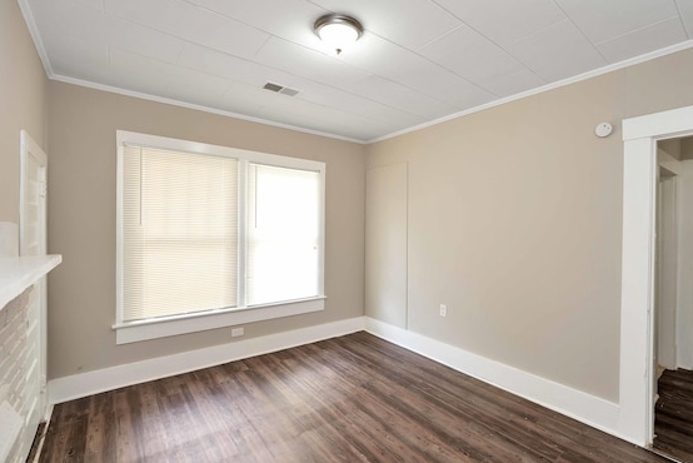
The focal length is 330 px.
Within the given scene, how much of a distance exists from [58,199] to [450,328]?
3851mm

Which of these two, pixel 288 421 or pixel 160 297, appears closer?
pixel 288 421

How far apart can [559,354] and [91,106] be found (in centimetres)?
453

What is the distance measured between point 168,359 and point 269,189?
6.75 ft

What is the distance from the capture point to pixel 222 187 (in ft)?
12.1

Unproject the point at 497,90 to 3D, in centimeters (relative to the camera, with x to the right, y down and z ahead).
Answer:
(135, -125, 288)

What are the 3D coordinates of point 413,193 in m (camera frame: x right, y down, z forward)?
(0.84, -0.47, 4.05)

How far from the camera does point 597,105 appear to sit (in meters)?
2.44

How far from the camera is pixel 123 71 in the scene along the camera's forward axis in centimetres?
277

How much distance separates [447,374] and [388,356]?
737 millimetres

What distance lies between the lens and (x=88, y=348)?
120 inches

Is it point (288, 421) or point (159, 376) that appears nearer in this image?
point (288, 421)

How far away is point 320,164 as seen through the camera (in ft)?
14.4

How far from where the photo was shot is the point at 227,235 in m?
3.75

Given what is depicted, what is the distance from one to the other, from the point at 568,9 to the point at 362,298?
3.91 metres

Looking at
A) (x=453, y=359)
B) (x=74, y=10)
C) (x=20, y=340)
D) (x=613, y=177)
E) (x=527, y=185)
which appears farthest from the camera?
(x=453, y=359)

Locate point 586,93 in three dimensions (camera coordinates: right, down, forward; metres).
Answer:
(1.89, -1.08, 2.50)

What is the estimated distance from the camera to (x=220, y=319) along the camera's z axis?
145 inches

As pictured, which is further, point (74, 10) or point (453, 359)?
point (453, 359)

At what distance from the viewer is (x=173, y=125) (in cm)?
341

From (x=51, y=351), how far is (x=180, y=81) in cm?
249

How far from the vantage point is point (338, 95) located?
3.11 m

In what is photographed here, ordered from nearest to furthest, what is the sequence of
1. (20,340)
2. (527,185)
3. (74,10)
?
1. (20,340)
2. (74,10)
3. (527,185)
